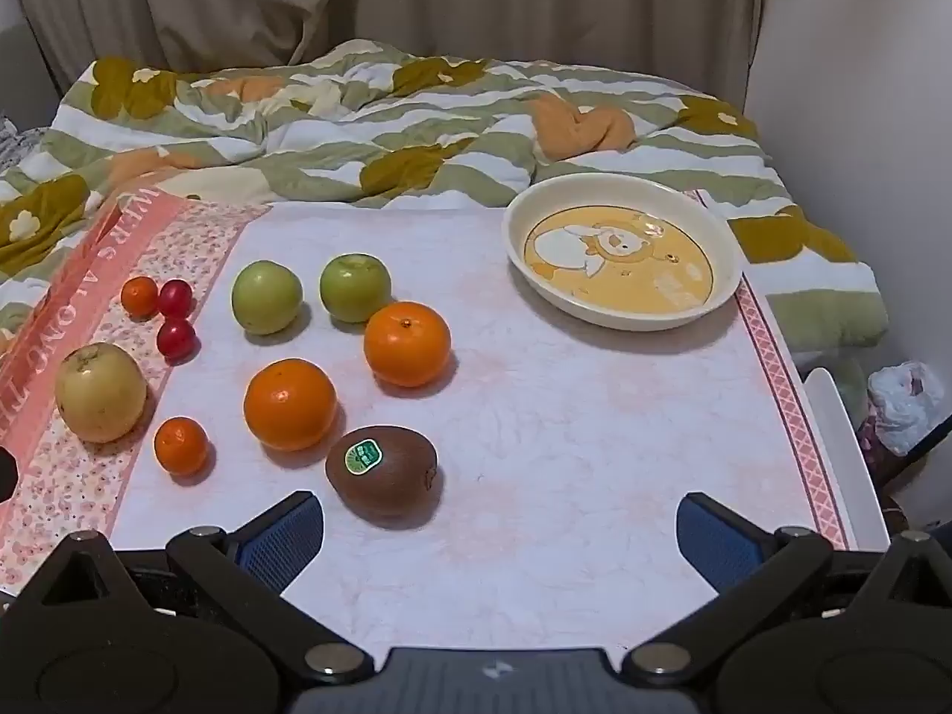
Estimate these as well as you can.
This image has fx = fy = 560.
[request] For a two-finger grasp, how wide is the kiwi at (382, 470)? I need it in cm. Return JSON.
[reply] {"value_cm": 6.1}
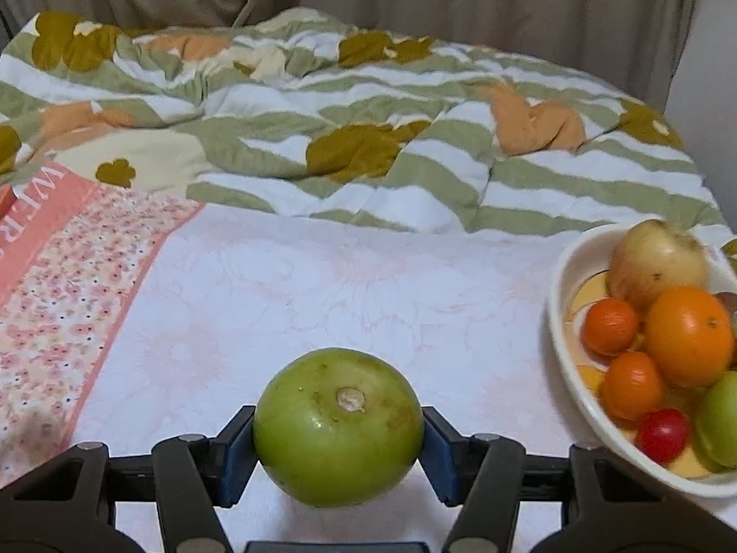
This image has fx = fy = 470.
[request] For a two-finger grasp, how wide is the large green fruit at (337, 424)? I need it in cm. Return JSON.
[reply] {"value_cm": 4.4}
